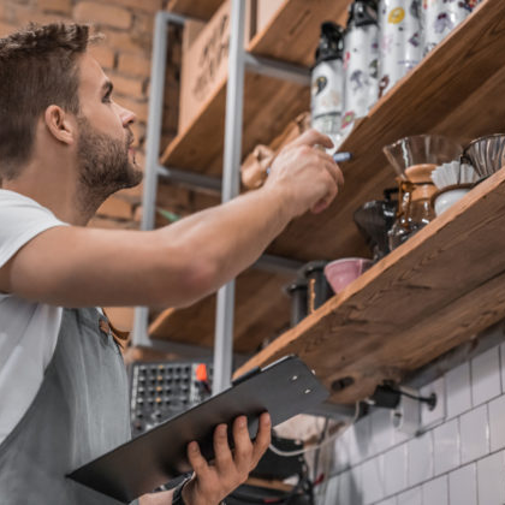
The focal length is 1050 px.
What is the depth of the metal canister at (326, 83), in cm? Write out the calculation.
Edge pixels: (334, 23), (334, 145)
True span ≈ 29.9 cm
Span in pixels = 145 - 23 = 122 px
Distance from the camera = focal length · true span / span in pixels = 1050 · 29.9 / 122 = 257.3 cm
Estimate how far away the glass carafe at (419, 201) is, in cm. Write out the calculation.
Edge pixels: (416, 164), (424, 226)
True span ≈ 12.2 cm
Span in pixels = √((424 - 416)² + (226 - 164)²) = 63 px
Distance from the camera = focal length · true span / span in pixels = 1050 · 12.2 / 63 = 203.3 cm
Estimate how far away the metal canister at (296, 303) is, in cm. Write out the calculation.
Edge pixels: (295, 280), (301, 321)
True span ≈ 9.8 cm
Span in pixels = √((301 - 295)² + (321 - 280)²) = 41 px
Distance from the camera = focal length · true span / span in pixels = 1050 · 9.8 / 41 = 251.0 cm
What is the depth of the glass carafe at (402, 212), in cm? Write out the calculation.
Edge pixels: (406, 182), (392, 250)
True span ≈ 13.8 cm
Span in pixels = √((406 - 392)² + (250 - 182)²) = 69 px
Distance from the camera = focal length · true span / span in pixels = 1050 · 13.8 / 69 = 210.0 cm
